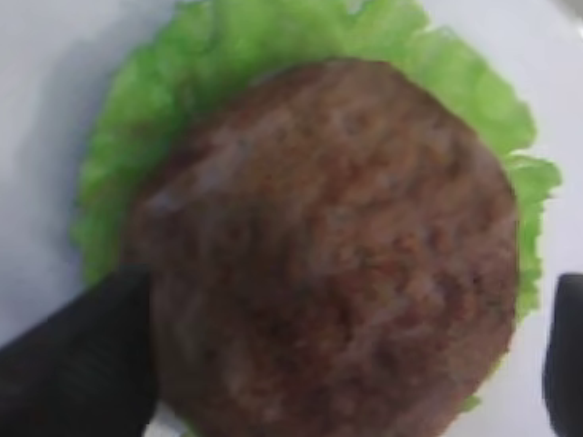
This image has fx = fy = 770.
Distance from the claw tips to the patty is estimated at 1.5 inches.
